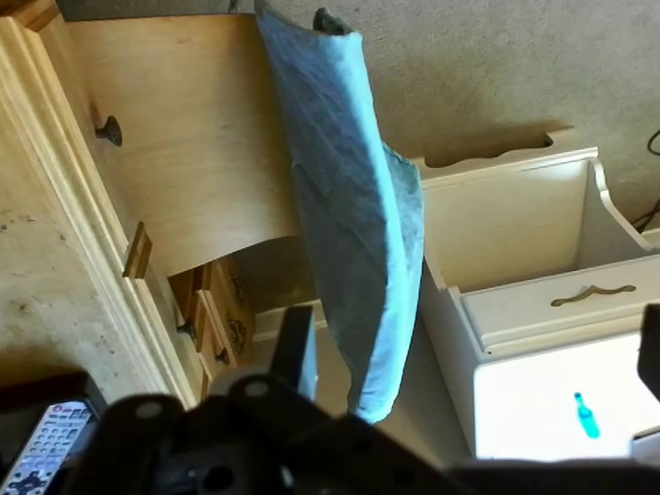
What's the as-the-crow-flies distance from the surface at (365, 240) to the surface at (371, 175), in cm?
14.3cm.
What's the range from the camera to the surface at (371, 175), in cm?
53.3cm.
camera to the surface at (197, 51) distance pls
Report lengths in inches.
33.2in.
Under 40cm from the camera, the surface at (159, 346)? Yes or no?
No.
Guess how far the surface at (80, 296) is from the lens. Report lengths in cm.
61.5cm.
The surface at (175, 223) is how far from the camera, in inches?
38.5in.
